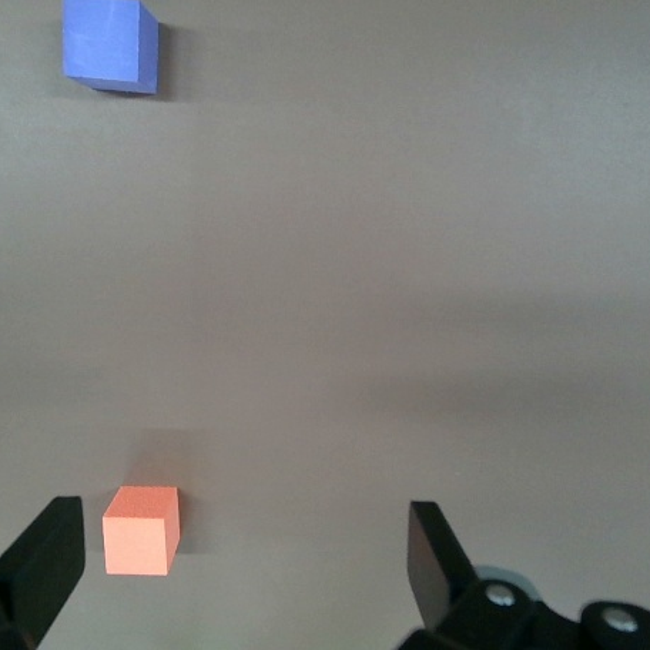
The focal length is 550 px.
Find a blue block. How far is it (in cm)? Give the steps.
Position in the image: (107, 30)
Edge pixels: (63, 40), (157, 46)
Span in the image = √((157 - 63)² + (46 - 40)²) = 94 px
Real span ≈ 7.5 cm
Depth = focal length · real span / span in the image = 550 · 7.5 / 94 = 43.9 cm
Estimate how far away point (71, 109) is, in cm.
49.4
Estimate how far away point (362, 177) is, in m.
0.506
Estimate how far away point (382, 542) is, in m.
0.592
